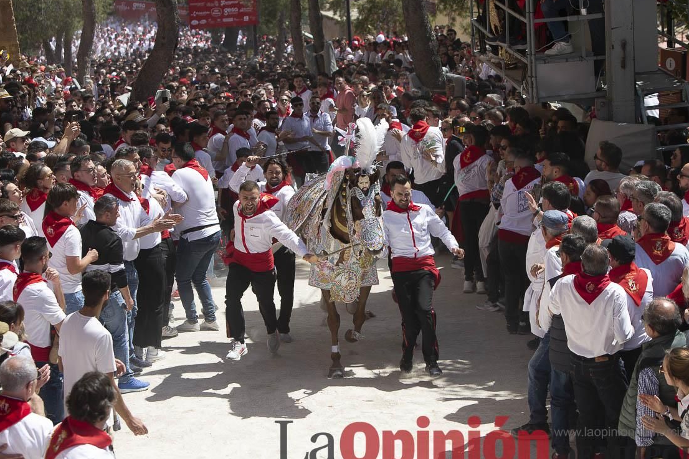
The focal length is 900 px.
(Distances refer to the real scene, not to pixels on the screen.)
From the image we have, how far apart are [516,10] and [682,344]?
22.0ft

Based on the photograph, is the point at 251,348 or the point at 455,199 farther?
the point at 455,199

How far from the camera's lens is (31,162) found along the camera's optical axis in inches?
375

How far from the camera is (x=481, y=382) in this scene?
26.4ft

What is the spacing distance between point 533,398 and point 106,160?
5.42m

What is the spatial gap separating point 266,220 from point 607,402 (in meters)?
3.65

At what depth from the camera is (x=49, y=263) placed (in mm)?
7283

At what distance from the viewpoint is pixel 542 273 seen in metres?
6.75

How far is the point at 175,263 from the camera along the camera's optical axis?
30.8 ft

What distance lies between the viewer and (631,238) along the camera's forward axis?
6.80 m

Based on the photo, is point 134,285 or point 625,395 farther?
point 134,285

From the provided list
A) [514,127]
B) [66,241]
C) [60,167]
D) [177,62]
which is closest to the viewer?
[66,241]

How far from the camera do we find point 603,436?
6022mm

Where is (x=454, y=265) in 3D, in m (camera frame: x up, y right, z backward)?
(-0.48, 1.45, -11.84)

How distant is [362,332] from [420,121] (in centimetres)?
306

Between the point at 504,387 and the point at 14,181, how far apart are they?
16.5 ft

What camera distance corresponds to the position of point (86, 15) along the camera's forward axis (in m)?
24.5

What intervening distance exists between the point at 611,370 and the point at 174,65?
44.4 meters

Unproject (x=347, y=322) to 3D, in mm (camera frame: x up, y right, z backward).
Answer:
(-1033, 31, -9976)

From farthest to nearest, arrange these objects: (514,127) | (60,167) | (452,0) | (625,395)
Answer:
(452,0) > (514,127) > (60,167) > (625,395)

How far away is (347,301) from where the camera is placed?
8.24 m

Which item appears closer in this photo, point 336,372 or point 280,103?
point 336,372

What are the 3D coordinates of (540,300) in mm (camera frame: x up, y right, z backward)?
(-519, 1433, -6560)
